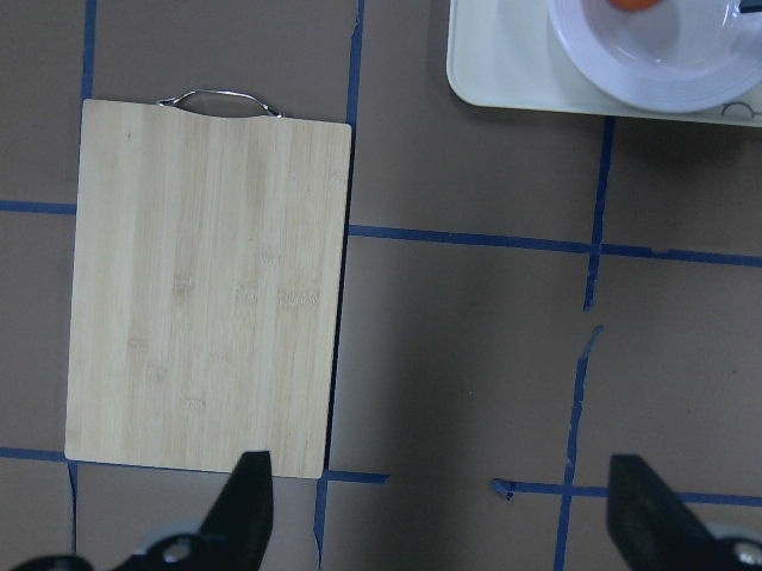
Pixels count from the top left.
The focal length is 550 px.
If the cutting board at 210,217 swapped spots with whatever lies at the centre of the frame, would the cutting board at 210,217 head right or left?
right
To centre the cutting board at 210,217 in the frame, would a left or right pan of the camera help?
left
